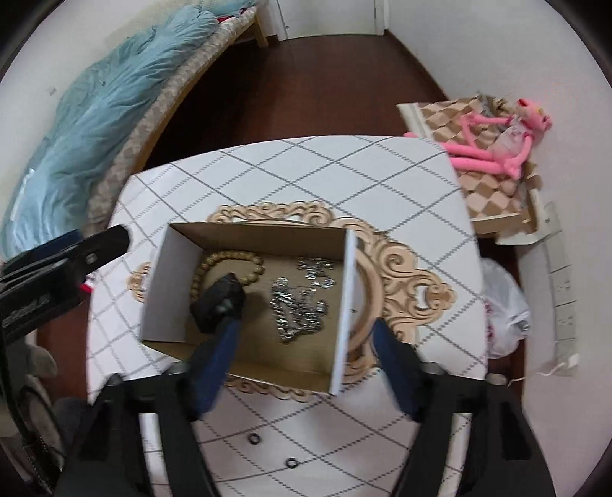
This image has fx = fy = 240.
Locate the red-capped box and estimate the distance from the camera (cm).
I can't find the red-capped box in this picture.
how far between the tabletop seen at (306, 172) and point (441, 154)
Reply in plain English.
My estimate is 19.6 centimeters.
Estimate how far from the lens point (308, 82) is. Reply in plain English.
Roughly 108.5 centimeters.
